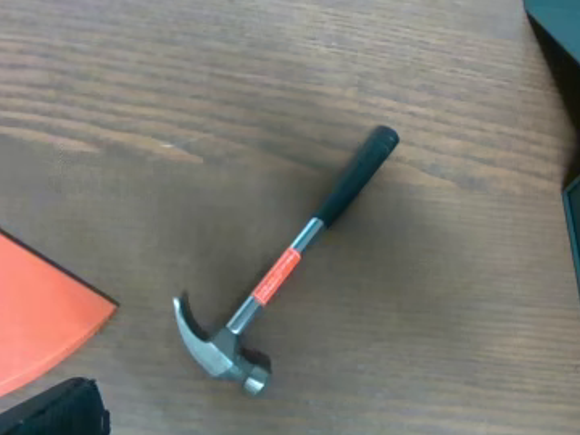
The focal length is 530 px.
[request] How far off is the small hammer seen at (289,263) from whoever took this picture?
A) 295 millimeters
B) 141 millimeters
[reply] A)
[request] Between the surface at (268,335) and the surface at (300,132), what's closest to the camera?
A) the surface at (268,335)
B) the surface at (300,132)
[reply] A)
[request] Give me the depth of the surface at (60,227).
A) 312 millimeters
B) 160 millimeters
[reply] A)
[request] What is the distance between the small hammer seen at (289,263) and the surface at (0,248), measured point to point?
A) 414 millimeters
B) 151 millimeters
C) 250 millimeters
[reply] B)
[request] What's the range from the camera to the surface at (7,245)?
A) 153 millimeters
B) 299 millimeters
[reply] B)
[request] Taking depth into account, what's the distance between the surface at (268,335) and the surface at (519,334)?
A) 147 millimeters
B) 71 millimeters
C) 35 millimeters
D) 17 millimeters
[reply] A)
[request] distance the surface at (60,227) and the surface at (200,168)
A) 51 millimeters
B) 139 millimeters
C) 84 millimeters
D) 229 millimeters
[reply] C)
